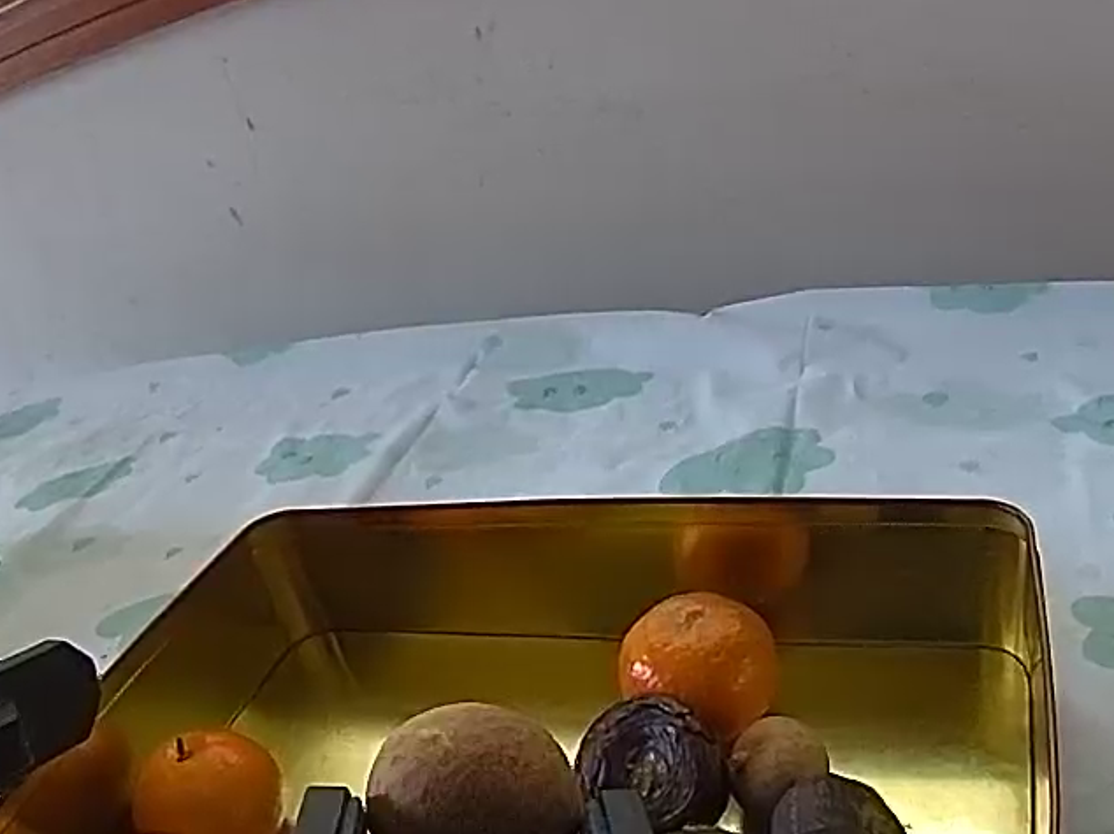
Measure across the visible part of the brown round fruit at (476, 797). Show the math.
Physical span ≈ 2.4 cm
Opposite edges: (366, 797), (578, 797)
Span in the image = 578 − 366 = 212 px
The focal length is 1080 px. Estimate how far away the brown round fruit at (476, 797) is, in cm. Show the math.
Depth = focal length × physical span / span in the image = 1080 × 2.4 / 212 = 12.2 cm
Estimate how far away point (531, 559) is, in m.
0.32
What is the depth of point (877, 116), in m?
0.56
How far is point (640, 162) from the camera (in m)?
0.63
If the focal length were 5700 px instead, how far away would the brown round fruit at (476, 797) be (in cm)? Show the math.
Depth = focal length × physical span / span in the image = 5700 × 2.4 / 212 = 64.5 cm
